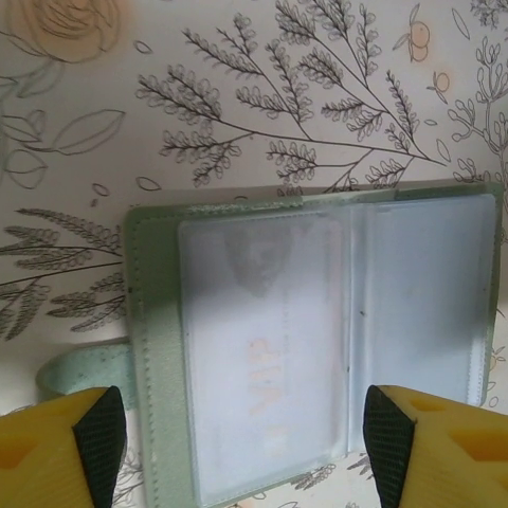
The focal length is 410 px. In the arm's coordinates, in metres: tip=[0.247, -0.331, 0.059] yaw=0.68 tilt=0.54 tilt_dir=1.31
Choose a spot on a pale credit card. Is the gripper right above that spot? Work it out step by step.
Pale credit card: pixel (259, 361)
Where the gripper would land: (191, 352)
Offset right in the picture ≈ 0.023 m
Offset up in the picture ≈ -0.006 m
Picture right, in the arm's axes = (cos(yaw), sin(yaw)) = (cos(0.68), sin(0.68)) = (0.778, 0.629)
Picture up, in the arm's axes = (-sin(yaw), cos(yaw)) = (-0.629, 0.778)
Move = offset right * picture right + offset up * picture up = 0.023 * (0.778, 0.629) + (-0.006) * (-0.629, 0.778) = (0.022, 0.010) m
Target = tip + move = (0.247, -0.331) + (0.022, 0.010) = (0.269, -0.321) m
Distance to move = sqrt(0.022^2 + 0.010^2) = 0.024 m
Lined up (within 0.02 m)? 0.024 >= 0.02, so no
